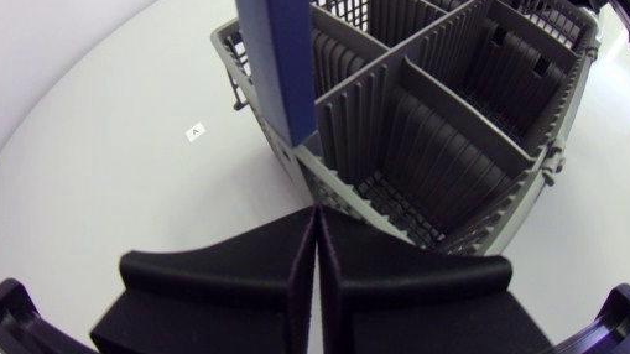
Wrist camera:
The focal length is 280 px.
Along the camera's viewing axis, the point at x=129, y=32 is 0.358 m out.
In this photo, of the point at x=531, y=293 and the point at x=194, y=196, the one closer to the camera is the point at x=531, y=293.
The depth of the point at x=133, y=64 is 0.312 m.
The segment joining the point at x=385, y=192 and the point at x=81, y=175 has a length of 0.326 m.
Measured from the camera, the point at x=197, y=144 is 0.239 m away.
